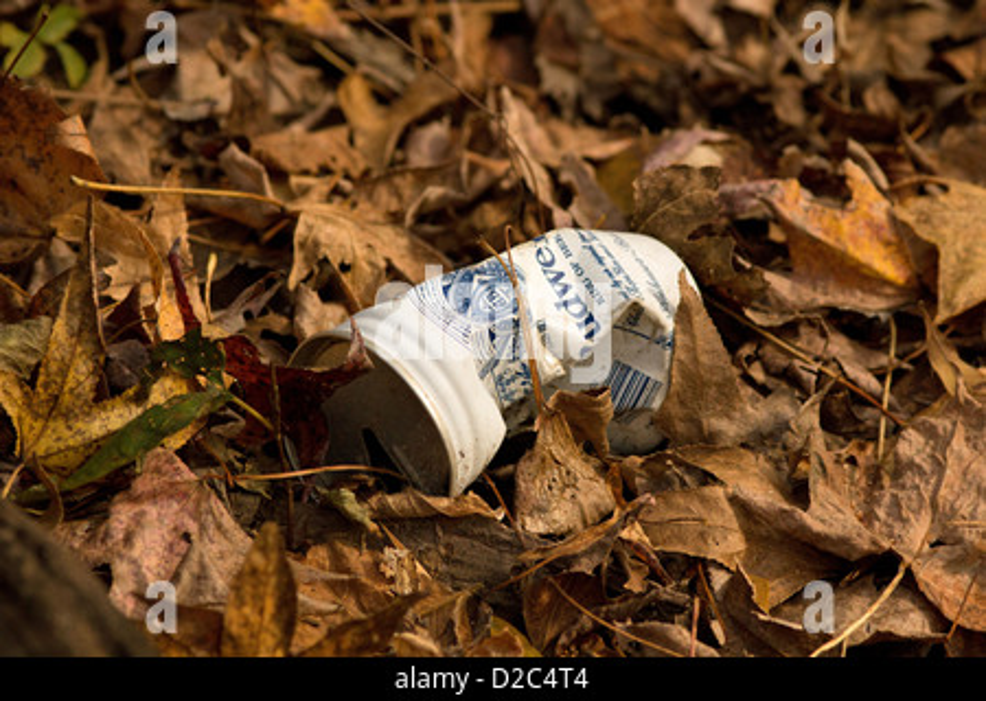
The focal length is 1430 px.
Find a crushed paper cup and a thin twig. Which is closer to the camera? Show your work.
Crushed paper cup: pixel (489, 364), depth ≈ 49.3 cm
Thin twig: pixel (172, 191), depth ≈ 55.0 cm
Comparison: 49.3 < 55.0
Answer: crushed paper cup
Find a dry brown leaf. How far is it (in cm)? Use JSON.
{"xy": [167, 537], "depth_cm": 45.2}
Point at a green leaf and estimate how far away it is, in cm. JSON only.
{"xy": [139, 439], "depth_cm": 45.7}
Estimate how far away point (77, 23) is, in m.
0.66
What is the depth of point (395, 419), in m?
0.53
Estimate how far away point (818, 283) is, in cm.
59.0
